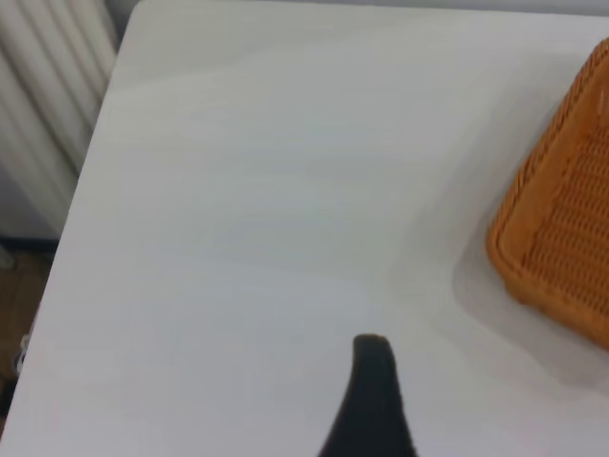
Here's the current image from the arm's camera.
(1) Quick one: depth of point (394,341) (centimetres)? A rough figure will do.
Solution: The camera is 54 cm from point (394,341).
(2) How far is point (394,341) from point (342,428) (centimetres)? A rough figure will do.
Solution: 46 cm
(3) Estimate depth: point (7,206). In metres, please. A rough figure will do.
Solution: Close to 1.13 m.
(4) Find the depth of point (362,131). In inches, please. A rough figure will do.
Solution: That's 25 in.
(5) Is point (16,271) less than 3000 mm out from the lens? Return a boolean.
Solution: True
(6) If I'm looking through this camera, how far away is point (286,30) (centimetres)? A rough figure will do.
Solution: Around 71 cm.
